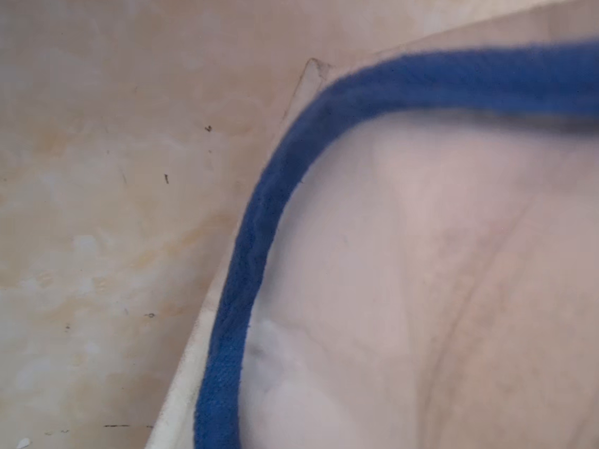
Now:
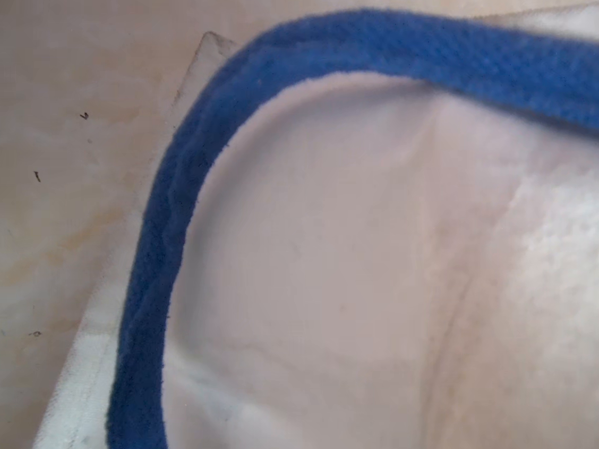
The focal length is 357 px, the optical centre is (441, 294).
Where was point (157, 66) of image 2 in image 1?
[270, 88]
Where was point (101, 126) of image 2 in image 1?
[220, 138]
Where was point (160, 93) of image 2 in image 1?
[270, 112]
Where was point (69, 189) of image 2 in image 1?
[189, 192]
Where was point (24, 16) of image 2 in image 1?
[171, 40]
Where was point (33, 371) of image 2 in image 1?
[146, 346]
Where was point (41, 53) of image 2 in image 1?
[180, 72]
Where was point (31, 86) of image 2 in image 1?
[170, 100]
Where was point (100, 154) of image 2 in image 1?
[216, 163]
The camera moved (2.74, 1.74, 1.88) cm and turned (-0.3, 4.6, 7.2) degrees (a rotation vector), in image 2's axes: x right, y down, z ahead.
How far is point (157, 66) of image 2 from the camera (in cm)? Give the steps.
Match in image 1: (270, 88)
Lens distortion: small, but non-square pixels can throw off triangulation
Estimated depth ~ 27.2 cm
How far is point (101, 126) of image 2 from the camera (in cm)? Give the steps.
Match in image 1: (220, 138)
Lens distortion: small, but non-square pixels can throw off triangulation
Estimated depth ~ 25.3 cm
